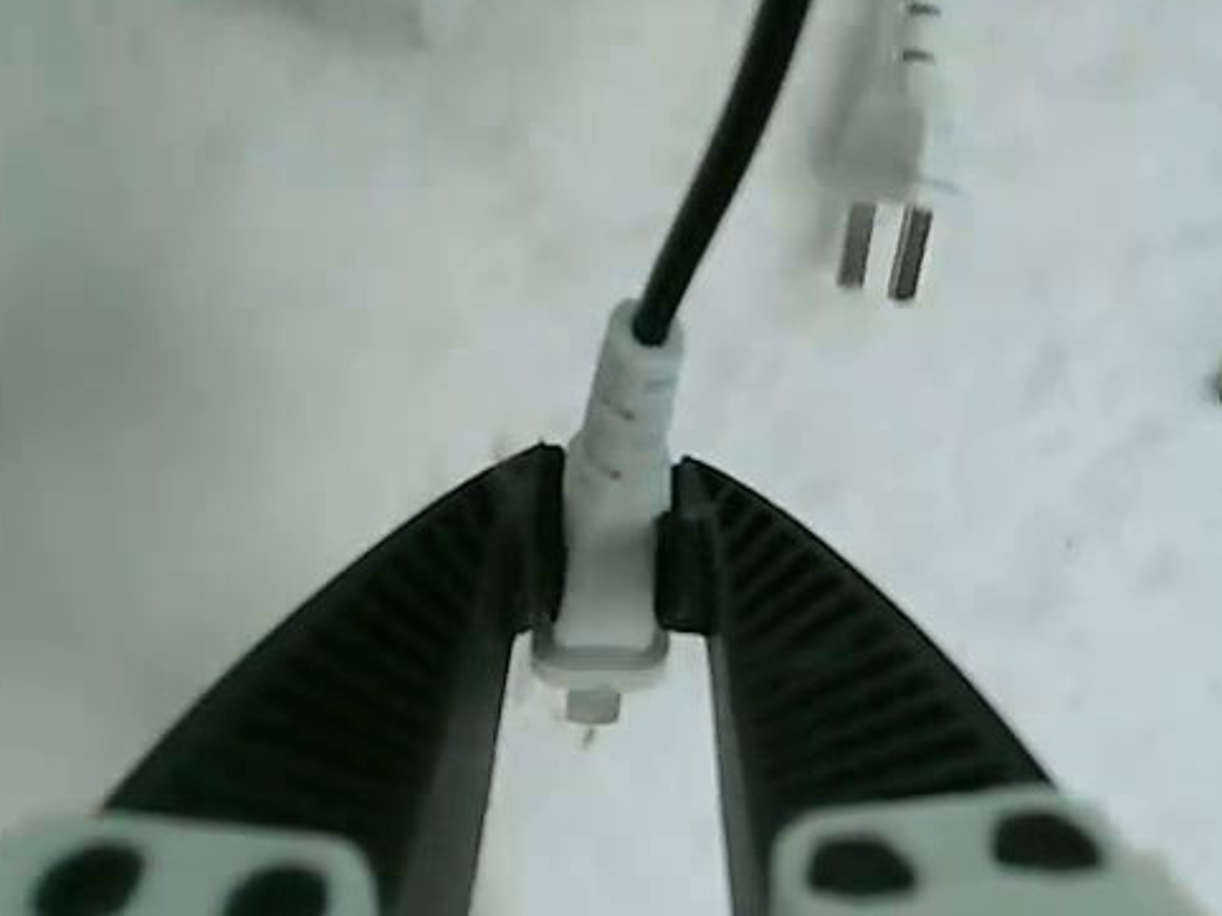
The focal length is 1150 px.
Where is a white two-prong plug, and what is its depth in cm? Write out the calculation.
Pixel: (894, 140)
Edges: (844, 137), (953, 132)
Size in pixels = sqrt((953 - 844)**2 + (137 - 132)**2) = 109 px
True size ~ 2.0 cm
Depth = focal length * true size / size in pixels = 1150 * 2.0 / 109 = 21.1 cm
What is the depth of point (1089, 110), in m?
0.209
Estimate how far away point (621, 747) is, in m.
0.225
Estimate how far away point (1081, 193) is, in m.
0.211
